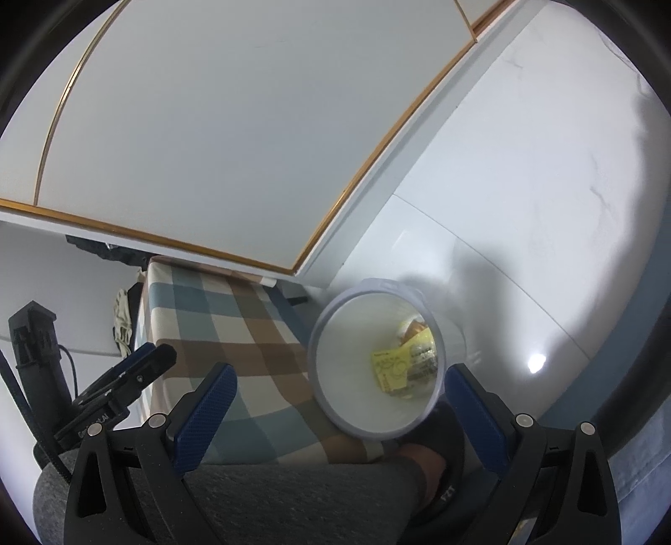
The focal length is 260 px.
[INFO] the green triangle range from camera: not in view
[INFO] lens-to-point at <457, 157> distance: 49.4 cm
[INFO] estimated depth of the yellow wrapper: 47.6 cm
